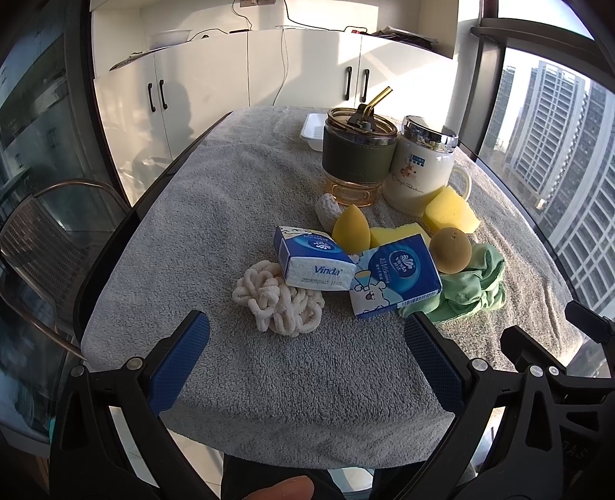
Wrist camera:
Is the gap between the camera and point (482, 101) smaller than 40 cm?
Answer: no
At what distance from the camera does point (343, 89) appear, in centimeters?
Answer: 69.5 cm
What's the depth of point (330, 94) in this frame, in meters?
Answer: 0.713 m
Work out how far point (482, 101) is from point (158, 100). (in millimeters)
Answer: 1265 mm
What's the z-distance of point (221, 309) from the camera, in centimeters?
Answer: 19.3 cm
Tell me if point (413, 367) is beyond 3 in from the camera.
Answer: yes
